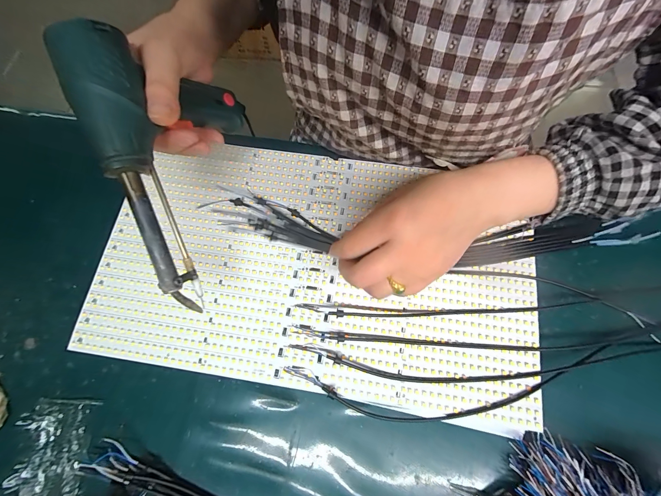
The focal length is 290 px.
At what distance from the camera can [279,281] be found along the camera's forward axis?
27.6 cm

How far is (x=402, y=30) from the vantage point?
16.2cm

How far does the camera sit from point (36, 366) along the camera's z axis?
0.901ft

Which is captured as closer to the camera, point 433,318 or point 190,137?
point 190,137

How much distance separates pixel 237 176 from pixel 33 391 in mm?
279

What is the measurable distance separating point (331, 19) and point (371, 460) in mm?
339

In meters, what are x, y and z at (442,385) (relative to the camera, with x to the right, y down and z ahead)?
(0.097, 0.119, 0.247)

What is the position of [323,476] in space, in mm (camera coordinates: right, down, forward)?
(-6, 195, 244)

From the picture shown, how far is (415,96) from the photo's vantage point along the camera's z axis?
0.624 ft

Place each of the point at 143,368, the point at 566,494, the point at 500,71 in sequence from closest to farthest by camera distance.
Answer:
the point at 500,71 → the point at 566,494 → the point at 143,368

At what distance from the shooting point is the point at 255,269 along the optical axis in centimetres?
28.0

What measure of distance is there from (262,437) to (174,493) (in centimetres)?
8.0

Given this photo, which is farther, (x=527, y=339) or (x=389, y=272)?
(x=527, y=339)

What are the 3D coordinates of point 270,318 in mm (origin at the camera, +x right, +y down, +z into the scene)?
(-56, 66, 266)

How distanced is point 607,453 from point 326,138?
38.5 centimetres

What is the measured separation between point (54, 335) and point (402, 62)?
0.39 m

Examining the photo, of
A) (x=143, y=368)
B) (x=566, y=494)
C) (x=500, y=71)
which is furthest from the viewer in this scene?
(x=143, y=368)

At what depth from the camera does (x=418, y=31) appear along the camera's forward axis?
160mm

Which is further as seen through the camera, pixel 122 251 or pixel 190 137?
pixel 122 251

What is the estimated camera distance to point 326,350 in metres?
0.26

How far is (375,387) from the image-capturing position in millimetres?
248

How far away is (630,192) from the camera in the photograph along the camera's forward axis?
20.6 cm

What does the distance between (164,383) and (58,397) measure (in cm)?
9.4
